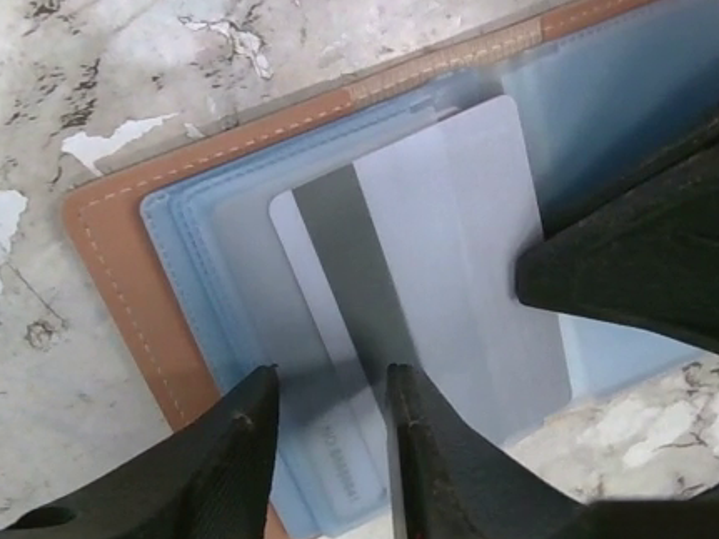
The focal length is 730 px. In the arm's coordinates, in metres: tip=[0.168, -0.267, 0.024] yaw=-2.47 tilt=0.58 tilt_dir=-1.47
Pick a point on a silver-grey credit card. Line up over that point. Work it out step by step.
Silver-grey credit card: pixel (437, 256)
Spot straight below the gripper: (316, 354)
Offset right in the picture ≈ 0.028 m
Offset up in the picture ≈ 0.020 m
Picture right, in the arm's axes = (cos(yaw), sin(yaw)) = (cos(-2.47), sin(-2.47)) = (-0.783, -0.622)
Picture up, in the arm's axes = (-sin(yaw), cos(yaw)) = (0.622, -0.783)
Move = offset right × picture right + offset up × picture up = 0.028 × (-0.783, -0.622) + 0.020 × (0.622, -0.783) = (-0.009, -0.033) m
Goal = tip + move = (0.168, -0.267) + (-0.009, -0.033) = (0.159, -0.300) m
Distance to move = √((-0.009)² + (-0.033)²) = 0.034 m
Lined up already (within 0.02 m)? 0.034 ≥ 0.02, so no
